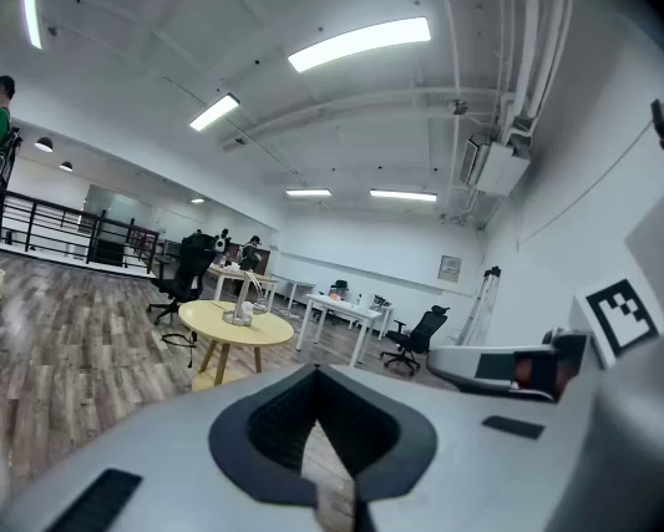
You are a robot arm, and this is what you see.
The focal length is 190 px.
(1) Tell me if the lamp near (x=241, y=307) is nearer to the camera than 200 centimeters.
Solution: Yep.
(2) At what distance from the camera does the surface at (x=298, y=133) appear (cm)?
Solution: That's 314.0 centimeters.
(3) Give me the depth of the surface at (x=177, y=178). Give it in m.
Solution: About 3.106 meters.
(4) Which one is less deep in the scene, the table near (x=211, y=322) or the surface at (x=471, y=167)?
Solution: Should be the table near (x=211, y=322).
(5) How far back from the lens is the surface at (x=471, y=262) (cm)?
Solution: It's about 382.1 centimeters away.
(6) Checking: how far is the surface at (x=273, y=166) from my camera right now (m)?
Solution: The depth is 4.373 meters.
